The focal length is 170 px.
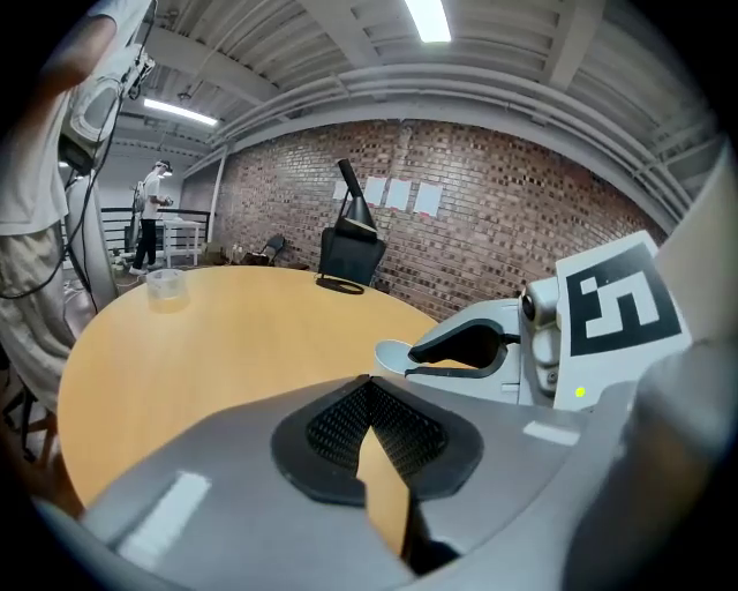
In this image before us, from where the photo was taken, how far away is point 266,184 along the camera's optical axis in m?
2.274

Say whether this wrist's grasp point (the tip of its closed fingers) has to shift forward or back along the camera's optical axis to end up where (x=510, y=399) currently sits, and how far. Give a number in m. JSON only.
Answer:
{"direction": "back", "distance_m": 0.023}

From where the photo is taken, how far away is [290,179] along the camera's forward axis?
207.7 centimetres

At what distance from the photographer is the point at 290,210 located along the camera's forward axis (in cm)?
214.4

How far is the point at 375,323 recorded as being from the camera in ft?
1.633

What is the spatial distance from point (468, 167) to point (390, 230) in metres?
0.965

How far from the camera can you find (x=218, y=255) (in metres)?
3.044

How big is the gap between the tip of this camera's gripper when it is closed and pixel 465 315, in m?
0.104

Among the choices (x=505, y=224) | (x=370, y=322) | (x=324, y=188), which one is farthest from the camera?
(x=324, y=188)

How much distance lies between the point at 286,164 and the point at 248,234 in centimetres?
135.3

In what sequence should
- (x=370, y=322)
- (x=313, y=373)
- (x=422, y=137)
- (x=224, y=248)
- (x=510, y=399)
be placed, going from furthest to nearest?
(x=224, y=248)
(x=422, y=137)
(x=370, y=322)
(x=313, y=373)
(x=510, y=399)

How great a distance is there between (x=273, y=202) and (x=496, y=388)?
117.64 inches

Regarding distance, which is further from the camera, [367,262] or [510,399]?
[367,262]

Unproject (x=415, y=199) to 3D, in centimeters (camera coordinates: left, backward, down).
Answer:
(-45.2, -151.0, -89.3)

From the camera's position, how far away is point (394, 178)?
1550 millimetres

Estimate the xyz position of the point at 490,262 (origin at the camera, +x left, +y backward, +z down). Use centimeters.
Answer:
(-108.3, -134.4, -26.7)

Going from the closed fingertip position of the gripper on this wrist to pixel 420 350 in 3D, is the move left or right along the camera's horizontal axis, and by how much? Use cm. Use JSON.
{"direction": "right", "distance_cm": 4.5}

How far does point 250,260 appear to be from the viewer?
2028 millimetres

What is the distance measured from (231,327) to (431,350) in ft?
1.216

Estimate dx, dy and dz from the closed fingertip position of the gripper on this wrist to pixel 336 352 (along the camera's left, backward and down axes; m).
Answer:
(0.071, -0.218, 0.064)

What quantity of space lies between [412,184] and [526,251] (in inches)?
48.03

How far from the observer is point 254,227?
2.513m

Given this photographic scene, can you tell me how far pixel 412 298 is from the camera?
66.10 inches

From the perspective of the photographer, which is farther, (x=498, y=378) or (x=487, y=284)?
(x=487, y=284)

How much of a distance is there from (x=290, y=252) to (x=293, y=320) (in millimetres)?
2138

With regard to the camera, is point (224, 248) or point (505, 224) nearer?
point (505, 224)

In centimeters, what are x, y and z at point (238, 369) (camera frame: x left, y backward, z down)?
(19.7, -21.6, 11.7)
